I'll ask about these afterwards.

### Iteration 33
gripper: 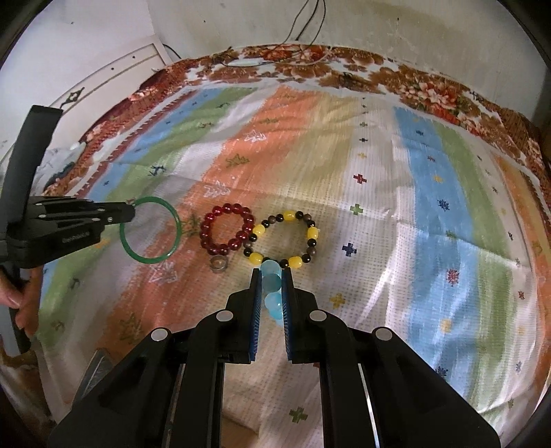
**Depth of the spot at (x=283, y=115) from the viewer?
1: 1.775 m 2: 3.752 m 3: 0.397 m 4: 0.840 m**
3

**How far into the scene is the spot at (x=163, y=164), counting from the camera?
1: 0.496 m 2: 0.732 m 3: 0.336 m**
3


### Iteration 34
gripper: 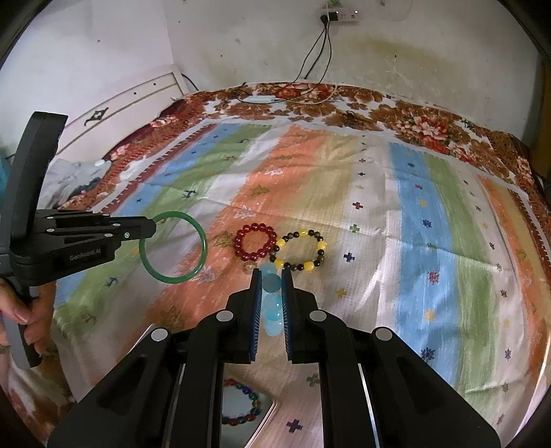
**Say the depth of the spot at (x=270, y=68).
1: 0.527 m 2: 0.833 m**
2


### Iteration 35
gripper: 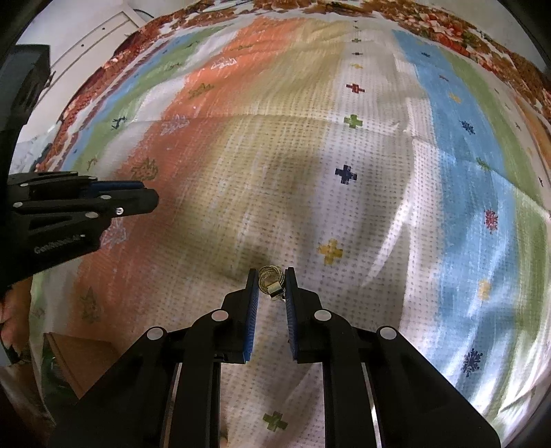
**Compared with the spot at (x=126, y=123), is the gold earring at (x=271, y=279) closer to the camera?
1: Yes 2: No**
1

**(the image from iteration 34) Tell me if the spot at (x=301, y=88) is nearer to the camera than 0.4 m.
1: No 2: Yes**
1


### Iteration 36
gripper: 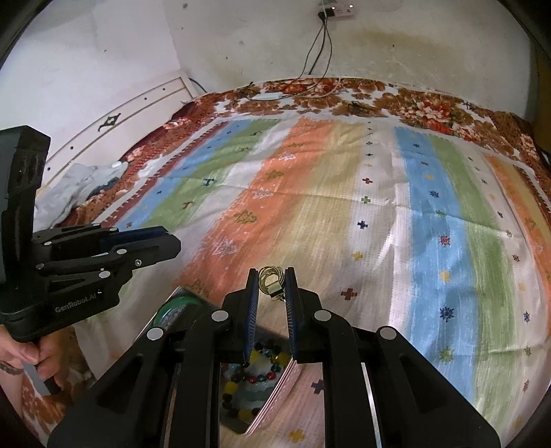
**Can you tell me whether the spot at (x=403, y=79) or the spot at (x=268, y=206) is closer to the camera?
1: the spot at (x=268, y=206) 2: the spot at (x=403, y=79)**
1

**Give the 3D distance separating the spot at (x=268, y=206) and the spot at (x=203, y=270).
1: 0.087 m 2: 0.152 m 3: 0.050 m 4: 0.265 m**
2


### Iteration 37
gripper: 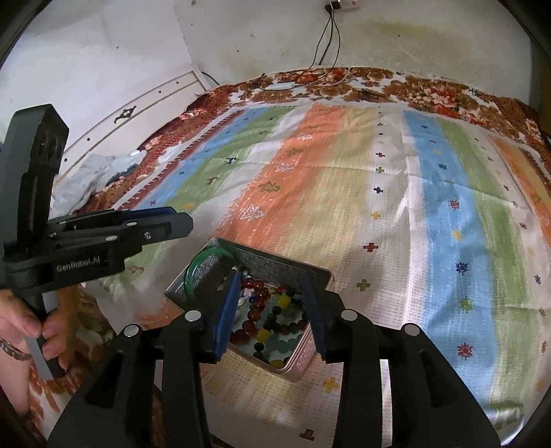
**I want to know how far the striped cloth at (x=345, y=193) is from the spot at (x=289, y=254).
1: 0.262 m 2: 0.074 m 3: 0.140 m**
3

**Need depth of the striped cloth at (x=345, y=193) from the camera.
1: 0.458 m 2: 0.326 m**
2

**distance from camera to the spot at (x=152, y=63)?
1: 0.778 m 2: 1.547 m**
1

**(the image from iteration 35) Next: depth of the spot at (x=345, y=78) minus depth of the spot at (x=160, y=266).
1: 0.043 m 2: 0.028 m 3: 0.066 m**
1


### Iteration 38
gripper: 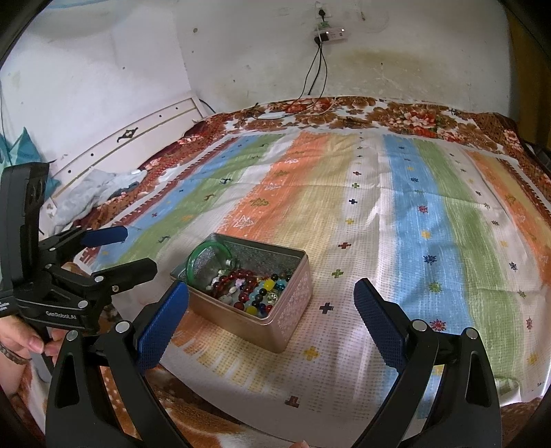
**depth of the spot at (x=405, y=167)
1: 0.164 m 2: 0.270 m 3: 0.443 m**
3

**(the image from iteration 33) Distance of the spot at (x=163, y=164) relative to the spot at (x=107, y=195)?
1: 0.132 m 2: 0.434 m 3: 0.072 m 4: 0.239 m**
1

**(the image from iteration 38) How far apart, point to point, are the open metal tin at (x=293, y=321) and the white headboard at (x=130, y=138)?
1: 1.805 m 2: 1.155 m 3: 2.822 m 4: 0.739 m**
2

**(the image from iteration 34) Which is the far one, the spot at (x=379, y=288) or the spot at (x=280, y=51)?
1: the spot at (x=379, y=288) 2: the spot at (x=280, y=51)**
2

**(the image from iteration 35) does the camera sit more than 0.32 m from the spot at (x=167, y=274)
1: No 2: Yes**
1

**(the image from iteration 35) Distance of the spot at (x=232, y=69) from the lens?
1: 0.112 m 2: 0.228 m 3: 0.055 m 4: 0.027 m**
2

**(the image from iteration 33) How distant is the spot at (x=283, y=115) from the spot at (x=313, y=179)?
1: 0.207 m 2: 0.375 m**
1

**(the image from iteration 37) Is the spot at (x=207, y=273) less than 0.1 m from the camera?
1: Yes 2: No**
2

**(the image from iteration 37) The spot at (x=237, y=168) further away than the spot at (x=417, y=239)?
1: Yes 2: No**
1

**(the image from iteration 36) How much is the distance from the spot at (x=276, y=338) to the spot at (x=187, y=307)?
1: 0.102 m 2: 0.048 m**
1

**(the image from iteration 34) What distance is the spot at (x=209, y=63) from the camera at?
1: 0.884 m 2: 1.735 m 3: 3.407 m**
1

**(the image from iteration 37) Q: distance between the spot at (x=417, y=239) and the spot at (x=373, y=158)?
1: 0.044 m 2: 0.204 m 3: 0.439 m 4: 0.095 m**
2

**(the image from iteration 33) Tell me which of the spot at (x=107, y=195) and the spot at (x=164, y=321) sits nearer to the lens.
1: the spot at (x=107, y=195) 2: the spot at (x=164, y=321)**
2

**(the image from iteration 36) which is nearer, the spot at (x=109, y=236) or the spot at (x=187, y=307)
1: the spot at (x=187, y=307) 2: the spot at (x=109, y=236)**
2

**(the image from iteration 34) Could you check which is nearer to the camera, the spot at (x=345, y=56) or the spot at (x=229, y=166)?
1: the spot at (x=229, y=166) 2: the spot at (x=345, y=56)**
1

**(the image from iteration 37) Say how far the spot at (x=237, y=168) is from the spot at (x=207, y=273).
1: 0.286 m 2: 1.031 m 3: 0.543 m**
1

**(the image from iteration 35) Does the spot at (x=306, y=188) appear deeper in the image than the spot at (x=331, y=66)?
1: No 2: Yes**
1

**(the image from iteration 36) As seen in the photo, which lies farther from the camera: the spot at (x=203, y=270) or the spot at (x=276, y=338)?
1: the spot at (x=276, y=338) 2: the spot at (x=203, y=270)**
2

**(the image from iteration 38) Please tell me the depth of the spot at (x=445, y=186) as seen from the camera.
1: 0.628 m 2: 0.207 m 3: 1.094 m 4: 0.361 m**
4

